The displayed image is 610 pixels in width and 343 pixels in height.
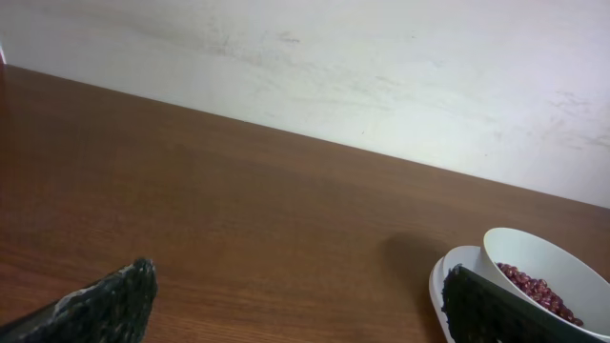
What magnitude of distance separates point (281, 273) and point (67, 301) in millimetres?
257

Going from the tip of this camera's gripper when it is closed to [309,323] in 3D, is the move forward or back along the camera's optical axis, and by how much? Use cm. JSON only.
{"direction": "forward", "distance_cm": 17.7}

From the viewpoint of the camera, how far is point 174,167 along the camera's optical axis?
42.6 centimetres

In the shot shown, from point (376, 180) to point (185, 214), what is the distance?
0.323 meters

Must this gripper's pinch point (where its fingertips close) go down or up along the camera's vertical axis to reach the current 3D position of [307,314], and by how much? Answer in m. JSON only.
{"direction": "down", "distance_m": 0.096}

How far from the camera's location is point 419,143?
63.9 cm

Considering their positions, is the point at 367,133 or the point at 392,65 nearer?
the point at 392,65

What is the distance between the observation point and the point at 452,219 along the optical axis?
484 millimetres

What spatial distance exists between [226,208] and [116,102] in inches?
13.69

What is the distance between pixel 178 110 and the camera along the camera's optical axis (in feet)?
1.931

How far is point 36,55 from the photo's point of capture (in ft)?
1.889

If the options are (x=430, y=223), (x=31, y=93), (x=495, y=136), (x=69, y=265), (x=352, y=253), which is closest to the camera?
(x=69, y=265)

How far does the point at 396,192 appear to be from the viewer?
0.517 m

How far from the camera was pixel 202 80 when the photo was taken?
59.0 centimetres

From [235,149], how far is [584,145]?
0.700 metres

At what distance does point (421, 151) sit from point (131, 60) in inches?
23.56

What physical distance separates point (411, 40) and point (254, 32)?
0.278m

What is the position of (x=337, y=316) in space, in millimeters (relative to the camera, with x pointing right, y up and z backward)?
(30, -134, -285)

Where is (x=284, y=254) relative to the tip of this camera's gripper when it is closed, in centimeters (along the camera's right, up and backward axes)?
(-2.2, -5.6, -24.0)

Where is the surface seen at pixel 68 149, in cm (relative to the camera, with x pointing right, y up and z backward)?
(-31.3, 3.0, -40.3)

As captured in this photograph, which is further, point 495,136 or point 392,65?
point 495,136

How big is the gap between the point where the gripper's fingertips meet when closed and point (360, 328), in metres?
0.220

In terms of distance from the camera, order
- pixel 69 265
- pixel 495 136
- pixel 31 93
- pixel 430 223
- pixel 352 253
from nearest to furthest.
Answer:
pixel 69 265, pixel 352 253, pixel 430 223, pixel 31 93, pixel 495 136

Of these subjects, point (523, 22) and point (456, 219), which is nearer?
point (456, 219)

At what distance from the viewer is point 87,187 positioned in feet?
1.151

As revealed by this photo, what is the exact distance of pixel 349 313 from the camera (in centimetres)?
29.1

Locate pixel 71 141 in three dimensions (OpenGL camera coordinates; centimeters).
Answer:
(-32.1, 4.2, -41.9)
